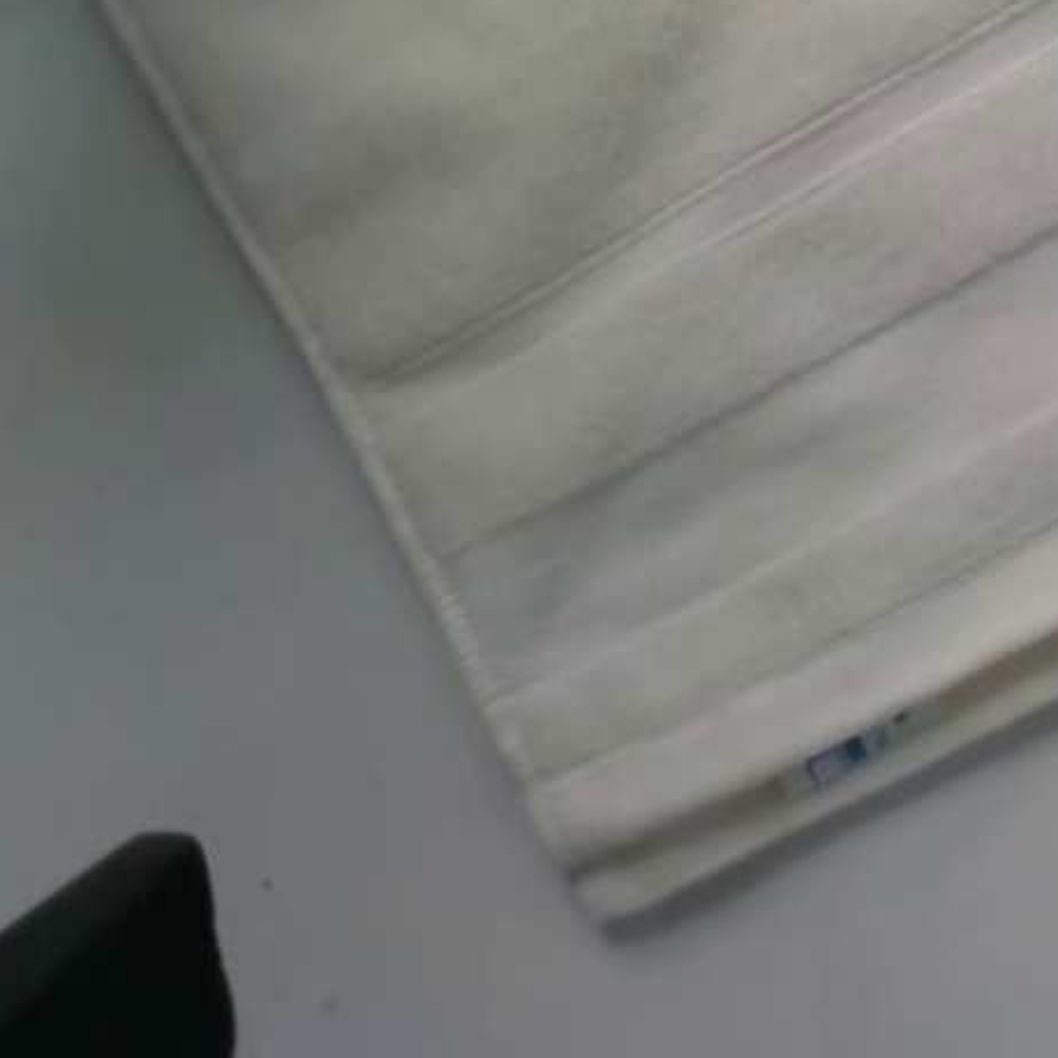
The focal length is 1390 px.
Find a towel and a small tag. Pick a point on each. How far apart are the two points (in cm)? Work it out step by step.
Towel: at (835, 347), depth ≈ 27.0 cm
Small tag: at (869, 744), depth ≈ 26.8 cm
Gap in the image plane ≈ 7.7 cm
Depth gap = 27.0 - 26.8 = 0.2 cm
Straight-line distance = √(gap in the image plane² + depth gap²) = √(7.7² + 0.2²) = 7.7 cm
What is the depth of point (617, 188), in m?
0.275
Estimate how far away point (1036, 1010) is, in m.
0.266
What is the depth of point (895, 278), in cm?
26.9
